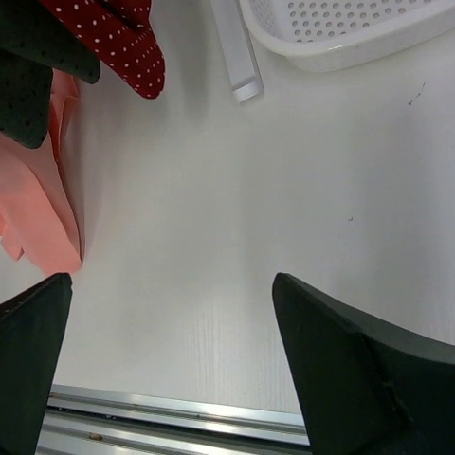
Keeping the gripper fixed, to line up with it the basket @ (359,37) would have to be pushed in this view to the left.
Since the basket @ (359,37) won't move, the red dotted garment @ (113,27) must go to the right in the image to meet it.
